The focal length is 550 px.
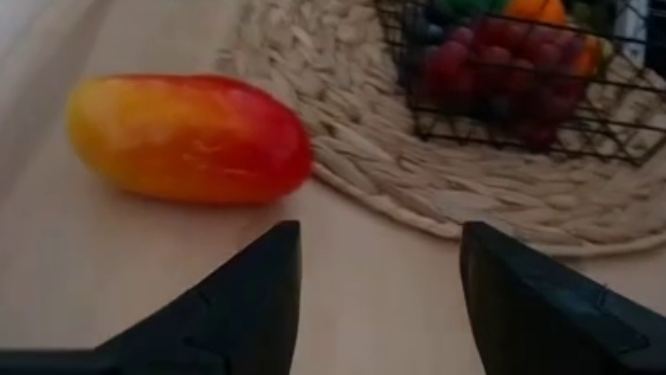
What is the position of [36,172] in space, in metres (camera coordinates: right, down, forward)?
(-0.147, -0.008, 0.270)

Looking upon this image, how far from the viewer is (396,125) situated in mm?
341

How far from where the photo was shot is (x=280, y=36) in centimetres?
39.3

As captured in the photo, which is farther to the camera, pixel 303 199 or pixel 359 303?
pixel 303 199

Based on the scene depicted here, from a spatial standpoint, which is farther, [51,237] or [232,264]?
[51,237]

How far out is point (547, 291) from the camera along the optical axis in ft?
0.246

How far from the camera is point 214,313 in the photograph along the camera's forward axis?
6.9 centimetres

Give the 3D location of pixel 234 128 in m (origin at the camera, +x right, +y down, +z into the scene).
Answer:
(-0.044, -0.027, 0.246)

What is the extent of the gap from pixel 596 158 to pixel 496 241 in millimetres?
304

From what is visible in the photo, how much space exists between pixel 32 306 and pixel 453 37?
246 mm

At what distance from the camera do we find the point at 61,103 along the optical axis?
312 mm

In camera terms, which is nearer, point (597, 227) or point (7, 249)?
point (7, 249)

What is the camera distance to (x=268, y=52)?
37.3cm

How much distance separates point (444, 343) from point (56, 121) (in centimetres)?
23.4

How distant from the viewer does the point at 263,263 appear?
0.278 ft

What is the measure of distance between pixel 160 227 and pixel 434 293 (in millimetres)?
135

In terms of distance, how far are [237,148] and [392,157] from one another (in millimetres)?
106

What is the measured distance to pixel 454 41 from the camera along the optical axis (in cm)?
30.4

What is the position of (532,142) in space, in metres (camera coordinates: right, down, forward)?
(0.127, -0.029, 0.344)

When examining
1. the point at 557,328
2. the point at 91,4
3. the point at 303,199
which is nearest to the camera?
the point at 557,328

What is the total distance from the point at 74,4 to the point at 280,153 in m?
0.249

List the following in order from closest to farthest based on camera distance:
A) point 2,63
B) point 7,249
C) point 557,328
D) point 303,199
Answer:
point 557,328 < point 7,249 < point 303,199 < point 2,63

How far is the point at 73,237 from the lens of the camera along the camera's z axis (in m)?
0.247
